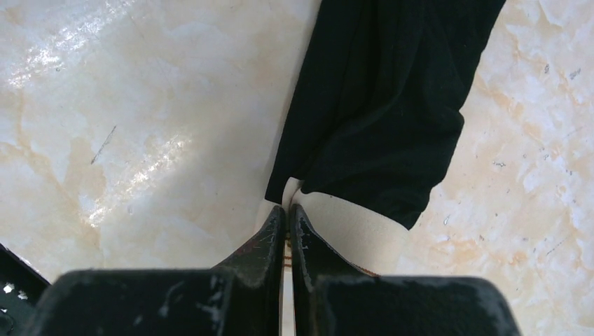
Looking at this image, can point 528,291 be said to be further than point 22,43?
Yes

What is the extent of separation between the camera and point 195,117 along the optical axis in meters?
0.143

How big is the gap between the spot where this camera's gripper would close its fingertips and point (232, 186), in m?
0.031

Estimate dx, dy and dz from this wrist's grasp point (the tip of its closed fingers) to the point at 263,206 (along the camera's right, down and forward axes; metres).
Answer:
(-0.014, -0.001, 0.009)

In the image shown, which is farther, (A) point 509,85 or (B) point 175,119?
(A) point 509,85

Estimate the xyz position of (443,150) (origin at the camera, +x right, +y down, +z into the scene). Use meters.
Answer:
(0.084, -0.011, 0.173)

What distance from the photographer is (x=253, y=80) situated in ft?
0.483

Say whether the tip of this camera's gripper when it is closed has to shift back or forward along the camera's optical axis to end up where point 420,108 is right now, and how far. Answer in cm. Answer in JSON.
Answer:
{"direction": "forward", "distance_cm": 1.9}

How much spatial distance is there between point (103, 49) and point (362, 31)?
4.81 inches

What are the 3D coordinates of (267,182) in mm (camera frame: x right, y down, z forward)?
(-15, 6, 156)

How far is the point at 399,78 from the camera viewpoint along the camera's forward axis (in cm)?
15.9

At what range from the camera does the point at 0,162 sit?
0.125 metres

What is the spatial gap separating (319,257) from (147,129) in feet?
0.333

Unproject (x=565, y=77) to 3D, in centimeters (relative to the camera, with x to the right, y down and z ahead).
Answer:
(17.9, -6.2, 20.0)

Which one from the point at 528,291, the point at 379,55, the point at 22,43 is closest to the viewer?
the point at 22,43

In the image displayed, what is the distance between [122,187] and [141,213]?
0.047 ft

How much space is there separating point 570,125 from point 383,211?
0.157 meters

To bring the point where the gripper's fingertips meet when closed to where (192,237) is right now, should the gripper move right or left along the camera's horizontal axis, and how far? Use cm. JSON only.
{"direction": "left", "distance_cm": 4.8}

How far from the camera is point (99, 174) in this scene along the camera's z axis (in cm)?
13.6

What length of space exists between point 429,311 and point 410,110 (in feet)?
0.496

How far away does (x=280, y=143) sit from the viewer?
0.502ft

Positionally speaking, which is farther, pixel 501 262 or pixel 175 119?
pixel 501 262

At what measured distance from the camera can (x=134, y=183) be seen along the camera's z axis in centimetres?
14.0

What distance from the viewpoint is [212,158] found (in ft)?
0.484

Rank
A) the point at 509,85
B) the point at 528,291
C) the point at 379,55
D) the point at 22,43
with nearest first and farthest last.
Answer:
the point at 22,43, the point at 379,55, the point at 509,85, the point at 528,291

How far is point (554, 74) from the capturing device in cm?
19.7

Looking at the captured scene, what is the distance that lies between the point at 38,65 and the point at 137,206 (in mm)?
71
